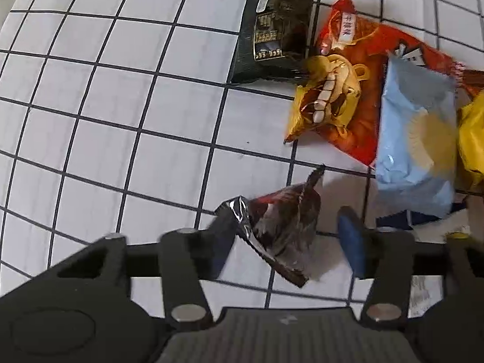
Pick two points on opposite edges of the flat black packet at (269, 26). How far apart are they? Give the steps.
Actual span ≈ 4.0 cm
Opposite edges: (240, 22), (308, 32)
Apparent span = √((308 − 240)² + (32 − 22)²) = 69 px
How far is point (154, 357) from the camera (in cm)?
4.6
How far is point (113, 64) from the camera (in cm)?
19.9
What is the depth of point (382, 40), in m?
0.176
